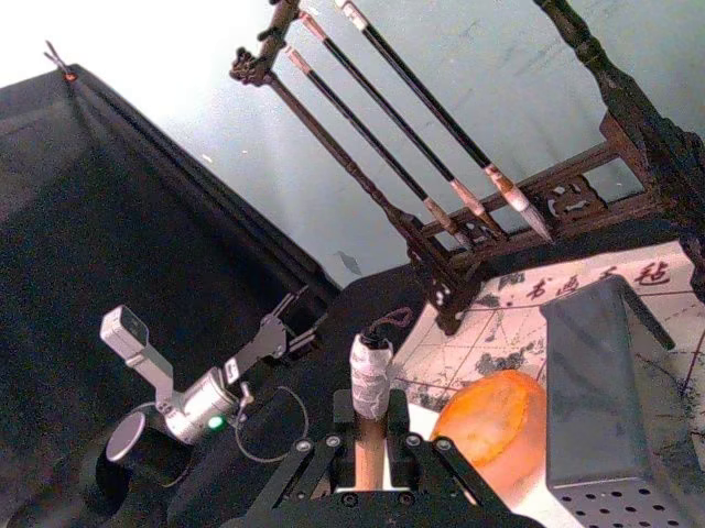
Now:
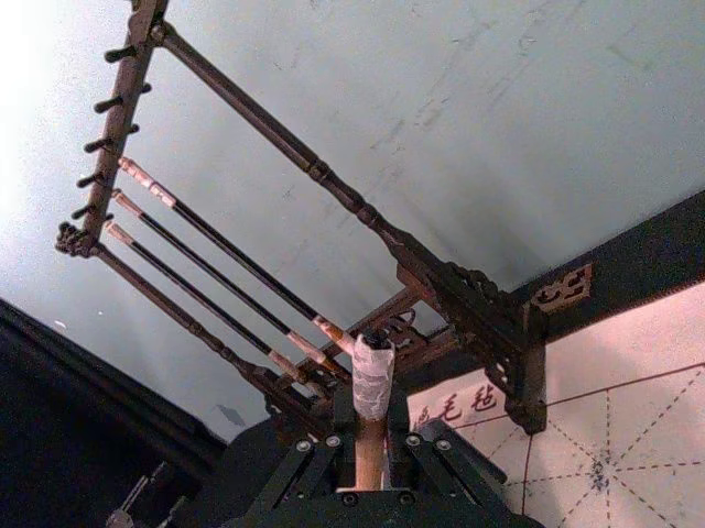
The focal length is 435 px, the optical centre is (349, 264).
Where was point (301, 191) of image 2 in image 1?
[481, 30]
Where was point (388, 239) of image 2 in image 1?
[605, 82]
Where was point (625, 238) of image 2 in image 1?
out of view
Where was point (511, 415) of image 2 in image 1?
[697, 291]
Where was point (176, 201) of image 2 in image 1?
[367, 24]
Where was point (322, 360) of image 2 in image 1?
[479, 212]
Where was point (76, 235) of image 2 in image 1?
[252, 62]
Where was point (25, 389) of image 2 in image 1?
[181, 212]
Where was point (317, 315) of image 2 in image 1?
[490, 163]
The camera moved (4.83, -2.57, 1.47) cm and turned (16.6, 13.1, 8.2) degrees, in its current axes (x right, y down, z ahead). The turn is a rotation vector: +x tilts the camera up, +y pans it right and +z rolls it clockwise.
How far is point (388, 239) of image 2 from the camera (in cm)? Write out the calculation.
Same point in image 1: (605, 82)
Lens distortion: small
Without the rotation = (605, 82) rotated by (-16.6, -13.1, -8.2) degrees = (456, 205)
Disparity in x = 456 − 388 = 68 px
Pixels from centre = 456 − 349 = 107 px
Depth = (focal length × move right − pixels from centre × move ahead) ÷ disparity = (435 × 4.83 − 107 × 1.47) ÷ 68 = (2101.05 − 157.29) ÷ 68 = 1943.76 ÷ 68 = 28.6 cm
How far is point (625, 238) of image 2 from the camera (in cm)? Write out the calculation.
Same point in image 1: out of view, so can't triangulate
Depth ≈ 32.1 cm
